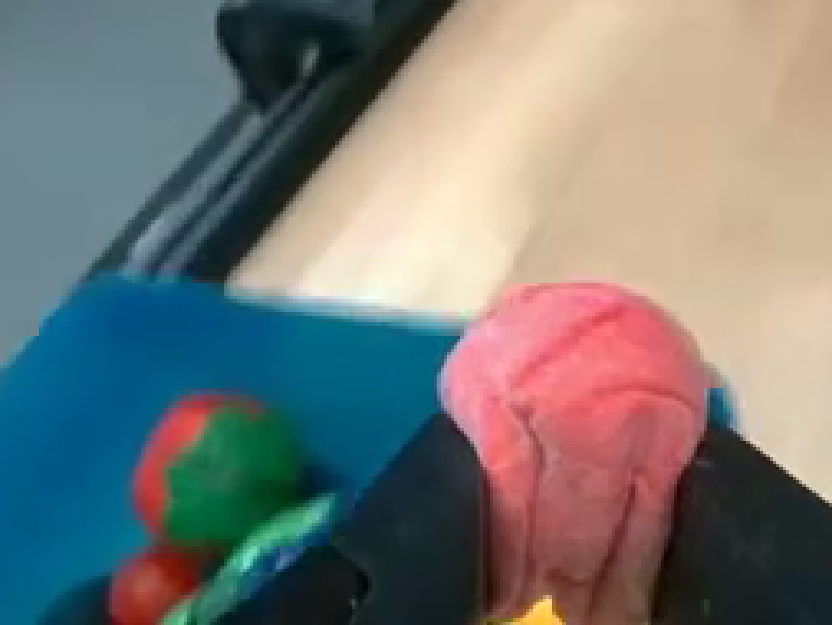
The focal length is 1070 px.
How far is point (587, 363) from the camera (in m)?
0.093
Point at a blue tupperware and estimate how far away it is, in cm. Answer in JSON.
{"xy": [18, 521], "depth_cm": 27.1}
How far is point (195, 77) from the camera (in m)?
2.064
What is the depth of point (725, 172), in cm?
32.3
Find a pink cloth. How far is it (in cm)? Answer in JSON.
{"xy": [573, 383], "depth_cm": 9.2}
